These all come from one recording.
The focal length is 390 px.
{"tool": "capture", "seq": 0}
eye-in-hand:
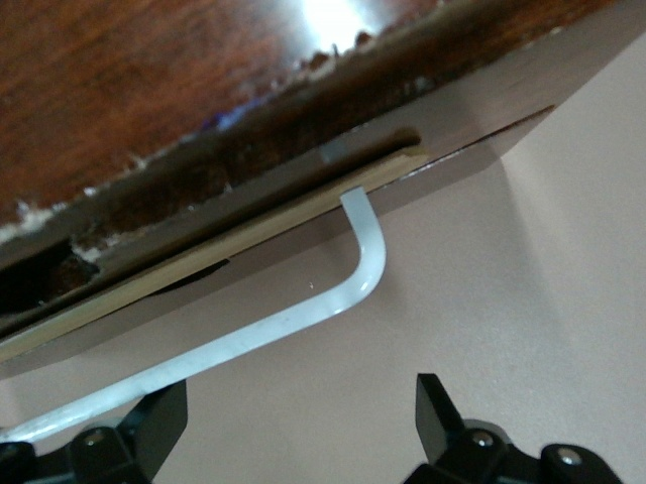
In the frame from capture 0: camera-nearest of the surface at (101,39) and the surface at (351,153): the surface at (101,39)
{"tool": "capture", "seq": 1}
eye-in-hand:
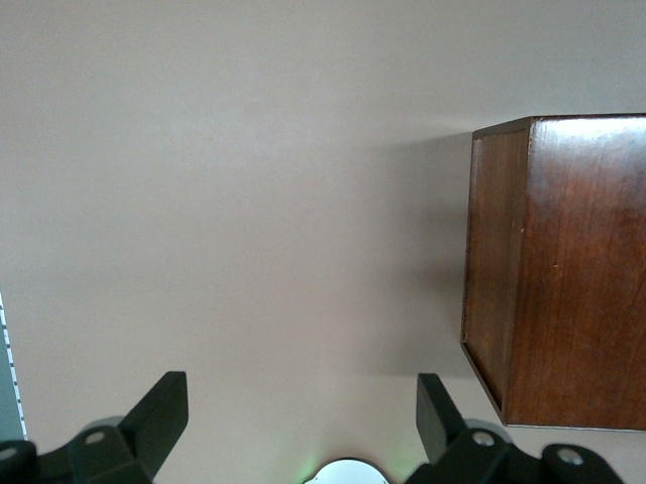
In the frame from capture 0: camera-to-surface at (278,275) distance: 10.8 inches
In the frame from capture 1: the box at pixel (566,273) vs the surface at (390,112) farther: the surface at (390,112)
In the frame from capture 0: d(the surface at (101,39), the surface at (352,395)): 9.8 inches
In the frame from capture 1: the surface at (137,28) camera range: 23.4 inches
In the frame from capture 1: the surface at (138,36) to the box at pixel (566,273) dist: 26.4 inches
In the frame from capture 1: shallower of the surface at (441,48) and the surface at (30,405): the surface at (441,48)
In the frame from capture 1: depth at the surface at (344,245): 25.1 inches
